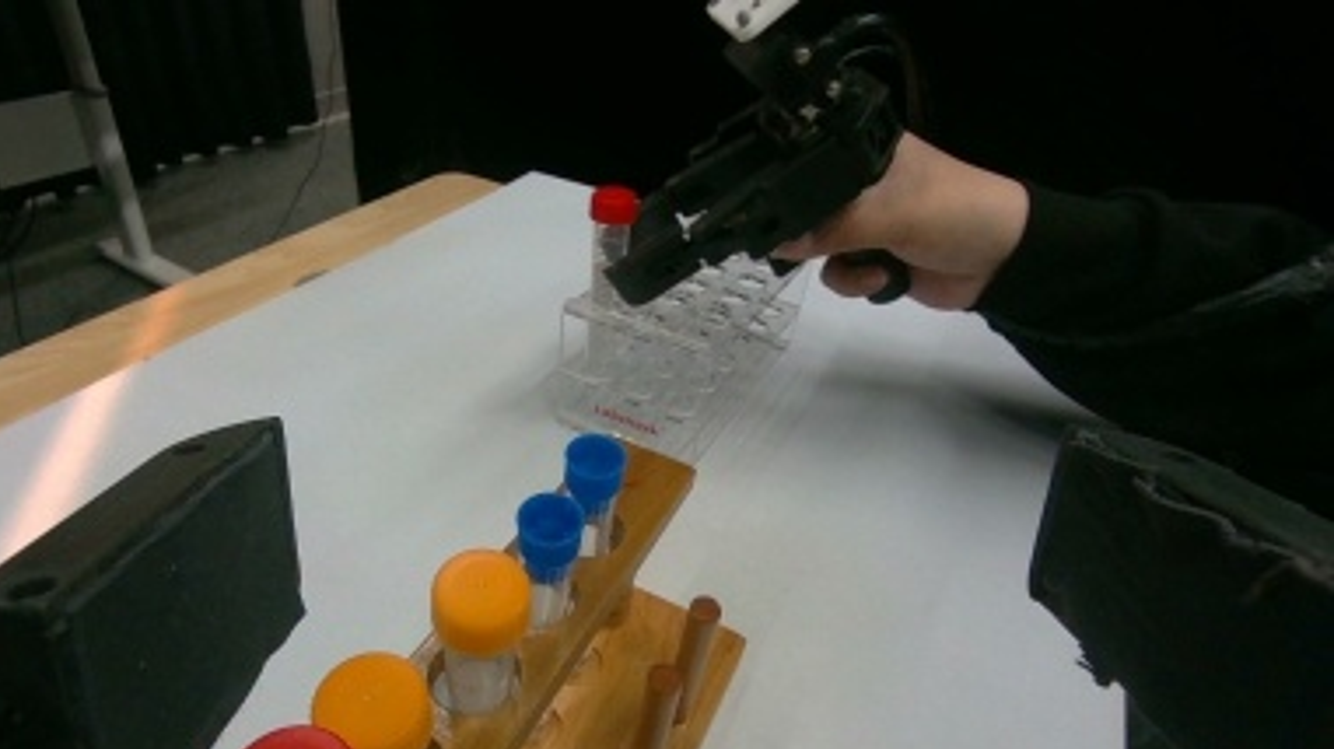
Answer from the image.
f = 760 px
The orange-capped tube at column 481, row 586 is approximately 1.8 cm in width.
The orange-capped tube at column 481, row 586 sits 15.9 cm from the camera.
